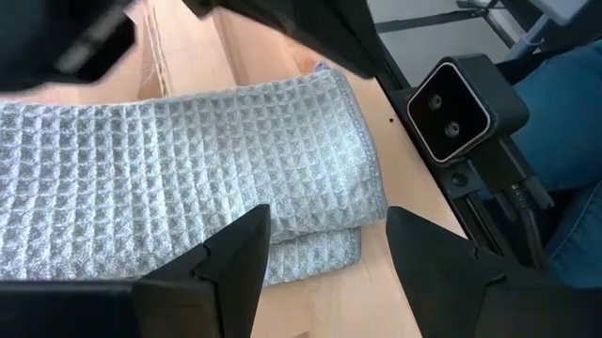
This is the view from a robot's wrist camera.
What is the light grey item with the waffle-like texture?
It is a folded towel.

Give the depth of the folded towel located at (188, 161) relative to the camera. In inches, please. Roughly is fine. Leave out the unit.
6

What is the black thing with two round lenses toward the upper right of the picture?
It looks like a camera or sensor module mounted on a robot arm or gripper.

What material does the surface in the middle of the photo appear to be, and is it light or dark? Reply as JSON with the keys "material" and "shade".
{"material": "wood", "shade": "light"}

